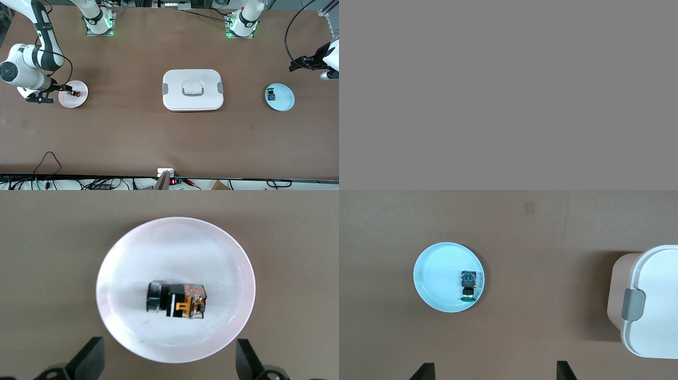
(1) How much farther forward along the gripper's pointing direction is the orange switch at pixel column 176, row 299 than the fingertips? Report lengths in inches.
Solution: Still 3.2 inches.
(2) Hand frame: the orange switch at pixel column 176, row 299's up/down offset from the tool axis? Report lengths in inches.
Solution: Nudge it 0.4 inches up.
